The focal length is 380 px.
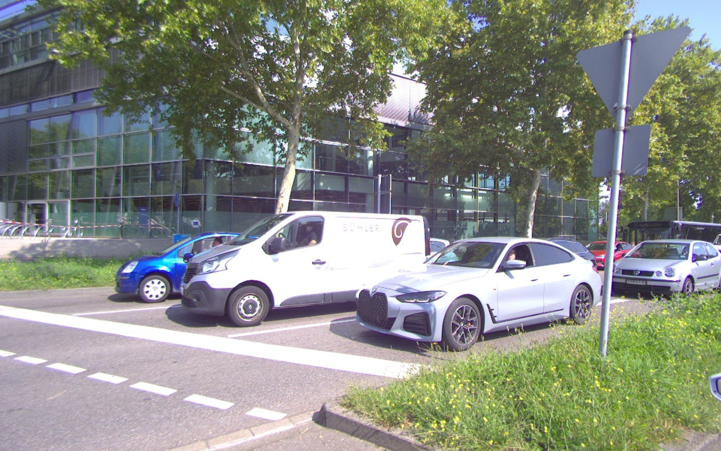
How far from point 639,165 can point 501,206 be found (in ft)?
65.6

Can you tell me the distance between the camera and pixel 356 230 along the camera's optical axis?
23.8ft

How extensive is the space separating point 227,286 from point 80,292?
19.7 feet

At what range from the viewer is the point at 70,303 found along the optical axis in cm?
794

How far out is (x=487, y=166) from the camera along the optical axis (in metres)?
27.5

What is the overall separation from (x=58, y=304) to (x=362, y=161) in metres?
32.6

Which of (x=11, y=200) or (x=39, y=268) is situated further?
(x=11, y=200)

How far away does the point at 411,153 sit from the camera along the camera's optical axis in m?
20.5

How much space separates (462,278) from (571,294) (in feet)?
8.25

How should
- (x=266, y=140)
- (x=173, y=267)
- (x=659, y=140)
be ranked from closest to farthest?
(x=173, y=267) < (x=266, y=140) < (x=659, y=140)

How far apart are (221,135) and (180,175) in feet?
73.1

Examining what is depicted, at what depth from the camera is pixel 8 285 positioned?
8.93 meters

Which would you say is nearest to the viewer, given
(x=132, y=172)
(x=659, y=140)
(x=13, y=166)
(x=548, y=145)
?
(x=548, y=145)

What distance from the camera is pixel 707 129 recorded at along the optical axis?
80.1 feet

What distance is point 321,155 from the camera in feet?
112

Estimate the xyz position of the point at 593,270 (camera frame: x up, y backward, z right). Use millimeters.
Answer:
(-764, -6631, 4145)

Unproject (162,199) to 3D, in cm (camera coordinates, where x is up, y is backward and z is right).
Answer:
(295, -4455, -2343)

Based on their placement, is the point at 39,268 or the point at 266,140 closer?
the point at 39,268

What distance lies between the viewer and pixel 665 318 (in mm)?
5422

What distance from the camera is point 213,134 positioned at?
15003mm

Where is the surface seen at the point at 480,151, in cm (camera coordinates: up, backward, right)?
(459, -2414, 774)

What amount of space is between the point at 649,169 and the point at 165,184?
4605 centimetres

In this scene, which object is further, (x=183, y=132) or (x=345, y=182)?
(x=345, y=182)
